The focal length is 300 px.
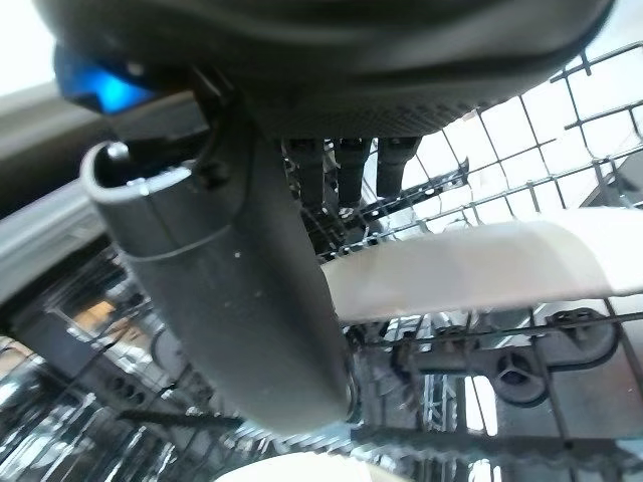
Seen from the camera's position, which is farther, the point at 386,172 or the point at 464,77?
the point at 386,172

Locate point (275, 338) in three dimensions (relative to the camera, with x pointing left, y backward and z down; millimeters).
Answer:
(11, -74, 21)

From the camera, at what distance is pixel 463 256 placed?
5.08 inches

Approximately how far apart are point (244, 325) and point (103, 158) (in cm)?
4.2

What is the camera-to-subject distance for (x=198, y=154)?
0.161ft

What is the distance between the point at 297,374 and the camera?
85 millimetres

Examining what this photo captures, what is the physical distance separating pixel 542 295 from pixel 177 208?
5.47 inches

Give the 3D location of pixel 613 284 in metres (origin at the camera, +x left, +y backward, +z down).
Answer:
(-0.115, -0.120, 0.013)

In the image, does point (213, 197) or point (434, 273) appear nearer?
point (213, 197)

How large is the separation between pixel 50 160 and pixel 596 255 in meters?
0.234

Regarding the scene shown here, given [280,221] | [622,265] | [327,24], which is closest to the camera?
[327,24]

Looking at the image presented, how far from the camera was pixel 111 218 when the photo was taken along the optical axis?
56 millimetres

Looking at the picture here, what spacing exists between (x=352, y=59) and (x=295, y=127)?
2.5 centimetres

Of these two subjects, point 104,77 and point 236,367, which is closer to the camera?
point 104,77

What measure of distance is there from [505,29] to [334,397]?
100mm

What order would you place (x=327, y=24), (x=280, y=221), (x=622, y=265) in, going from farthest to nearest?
(x=622, y=265), (x=280, y=221), (x=327, y=24)

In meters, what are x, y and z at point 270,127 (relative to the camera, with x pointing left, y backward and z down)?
(0.011, -0.067, -0.027)

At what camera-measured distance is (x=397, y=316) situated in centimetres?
14.3

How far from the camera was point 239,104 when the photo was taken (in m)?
0.051

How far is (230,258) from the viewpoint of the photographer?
5.8 centimetres

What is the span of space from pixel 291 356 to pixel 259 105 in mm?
59

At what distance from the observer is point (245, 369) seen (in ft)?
0.259

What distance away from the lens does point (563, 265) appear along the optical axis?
0.404 ft
